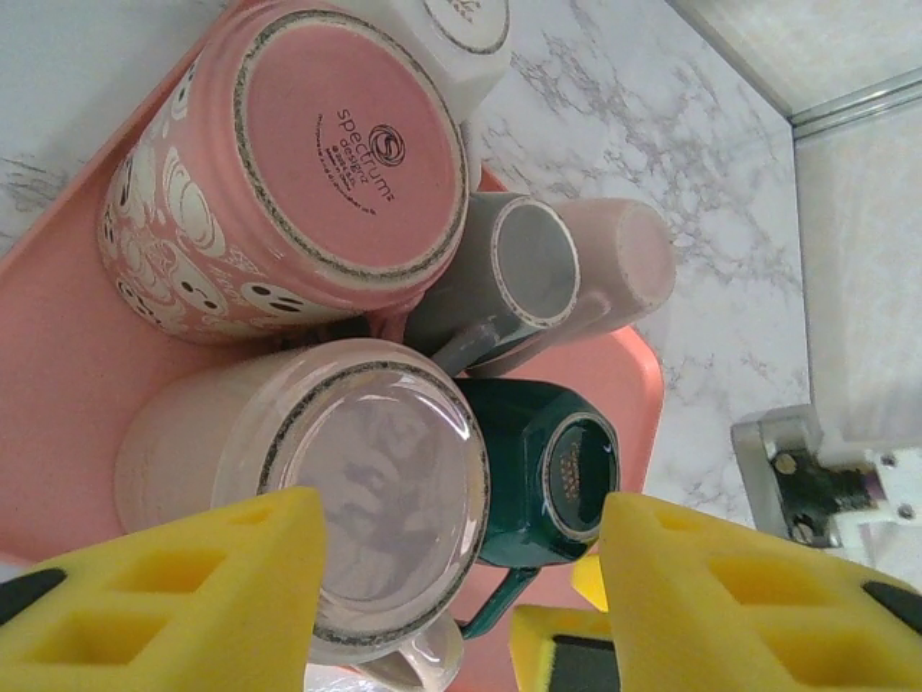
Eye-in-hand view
- After a horizontal mirror of the image, is the pink patterned mug near (310, 157) found to the left or right of the pale pink mug near (627, 260)?
- Right
- Turn the image a quarter turn anticlockwise: which of the pale pink mug near (627, 260) or the white cup near (461, 22) is then nearer the left-hand edge?
- The white cup
- If this photo is mirrored horizontally, which side of the white cup near (461, 22) will the pink patterned mug near (310, 157) be on, right or left?
- Right
- Is pulling the white cup near (461, 22) to the left in the photo a way to move it away from the pale pink mug near (627, 260)?
- Yes
- Which fits the blank to make this false, closer to or farther from: 'the pale pink mug near (627, 260) is ___ the camera than the pink patterned mug near (310, 157)'?
- Closer to
